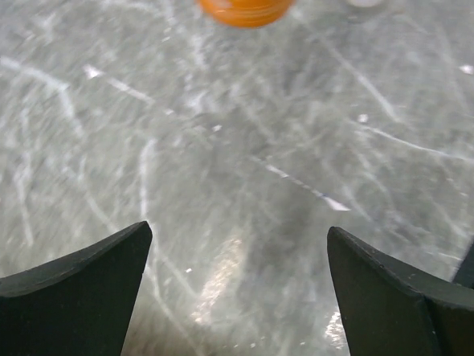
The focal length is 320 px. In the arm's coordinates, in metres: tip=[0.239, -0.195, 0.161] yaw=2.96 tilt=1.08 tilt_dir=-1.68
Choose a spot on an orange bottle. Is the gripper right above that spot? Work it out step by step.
Orange bottle: pixel (250, 14)
Where the gripper would land: (267, 243)
Offset right in the picture ≈ 0.005 m, ignoring height (the point only appears left of the landing spot because of the viewpoint)
Offset up in the picture ≈ 0.116 m
Picture right, in the arm's axes = (cos(yaw), sin(yaw)) = (cos(2.96), sin(2.96)) = (-0.984, 0.181)
Picture up, in the arm's axes = (-sin(yaw), cos(yaw)) = (-0.181, -0.984)
Move = offset right · picture right + offset up · picture up = 0.005 · (-0.984, 0.181) + 0.116 · (-0.181, -0.984) = (-0.026, -0.113) m
Target = tip + move = (0.239, -0.195) + (-0.026, -0.113) = (0.213, -0.308) m
Distance to move = √((-0.026)² + (-0.113)²) = 0.116 m
Lined up (within 0.02 m)? 0.116 ≥ 0.02, so no
